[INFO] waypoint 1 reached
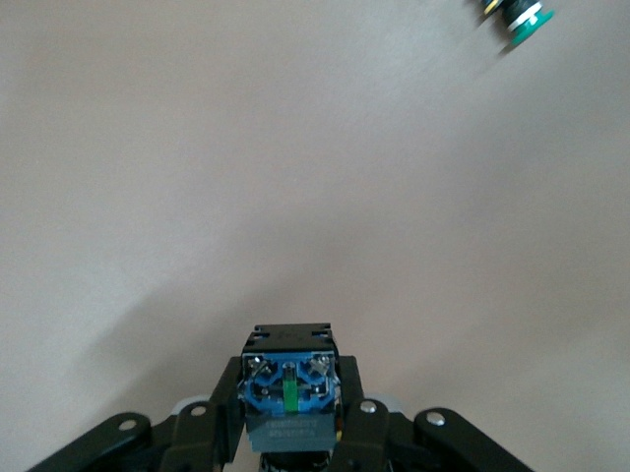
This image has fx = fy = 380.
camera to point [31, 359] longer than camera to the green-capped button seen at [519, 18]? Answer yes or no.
yes

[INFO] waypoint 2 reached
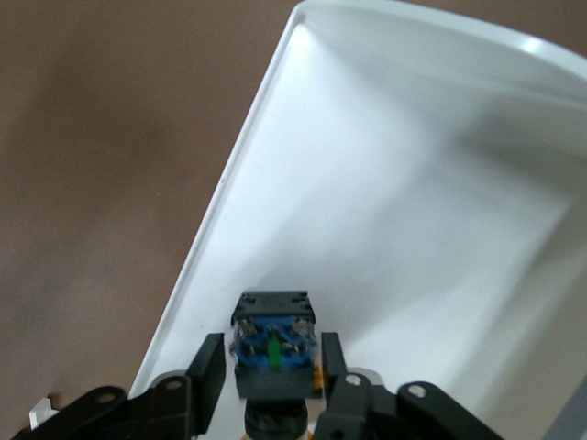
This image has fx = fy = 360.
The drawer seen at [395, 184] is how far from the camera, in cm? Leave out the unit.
18.8

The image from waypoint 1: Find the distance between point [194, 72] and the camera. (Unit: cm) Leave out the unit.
38.4

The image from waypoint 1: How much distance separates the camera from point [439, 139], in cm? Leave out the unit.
38.6

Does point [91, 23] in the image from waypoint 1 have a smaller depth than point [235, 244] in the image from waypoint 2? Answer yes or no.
no

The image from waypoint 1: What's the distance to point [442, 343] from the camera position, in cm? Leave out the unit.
43.6

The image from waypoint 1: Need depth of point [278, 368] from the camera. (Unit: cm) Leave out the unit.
13.6

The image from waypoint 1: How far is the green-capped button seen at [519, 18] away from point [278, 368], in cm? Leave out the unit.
37.0

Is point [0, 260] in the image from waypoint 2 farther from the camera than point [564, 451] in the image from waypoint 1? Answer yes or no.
no

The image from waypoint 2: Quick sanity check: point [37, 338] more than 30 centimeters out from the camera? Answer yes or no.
no

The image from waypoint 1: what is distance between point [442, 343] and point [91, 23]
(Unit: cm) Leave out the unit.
50.4

